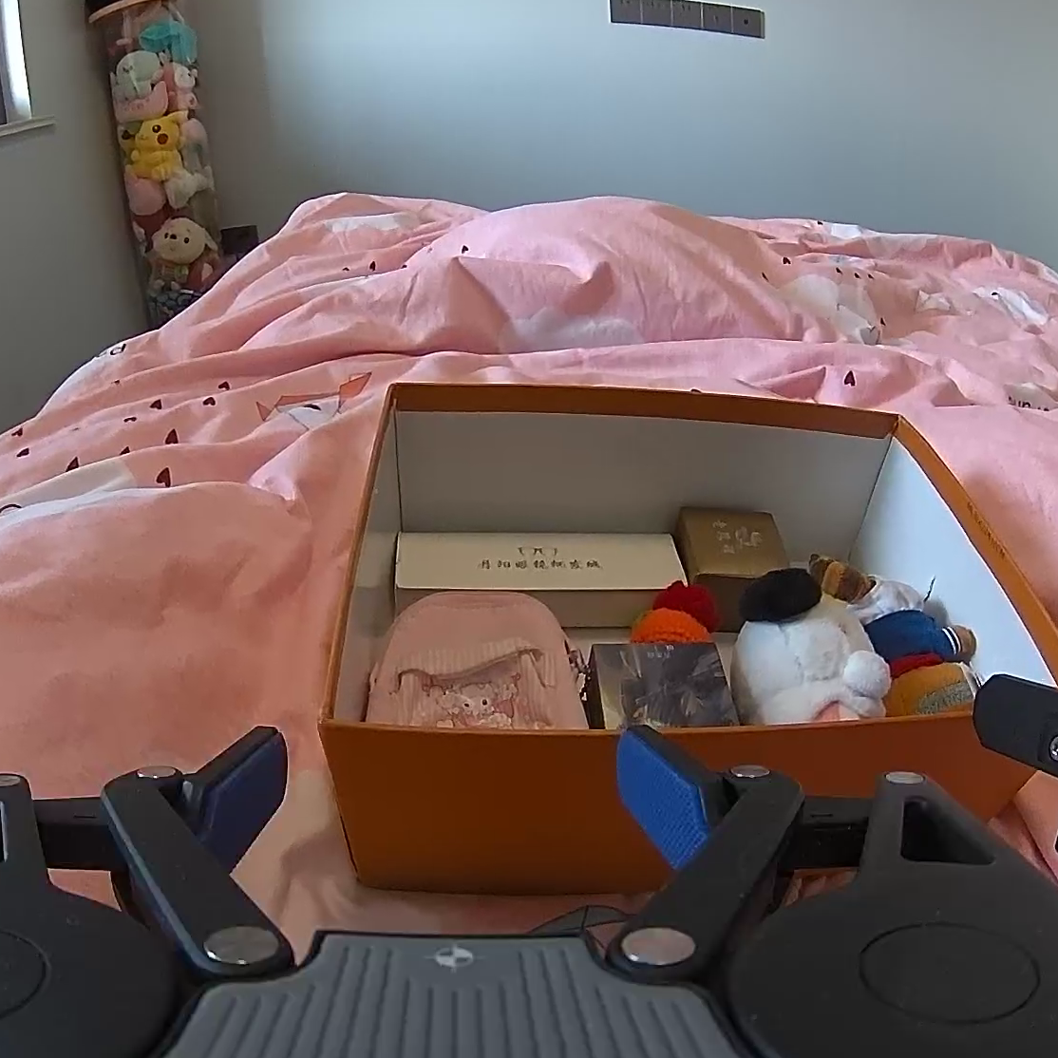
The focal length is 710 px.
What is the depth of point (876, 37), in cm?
106.5
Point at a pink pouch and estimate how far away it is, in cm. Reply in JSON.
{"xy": [474, 672], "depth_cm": 27.5}
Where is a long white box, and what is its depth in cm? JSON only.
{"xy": [536, 568], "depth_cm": 36.5}
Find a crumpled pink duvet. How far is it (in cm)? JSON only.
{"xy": [118, 554], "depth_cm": 28.0}
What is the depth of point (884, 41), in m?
1.063
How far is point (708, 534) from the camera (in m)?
0.353
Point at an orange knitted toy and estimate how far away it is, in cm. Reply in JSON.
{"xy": [678, 615], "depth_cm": 31.9}
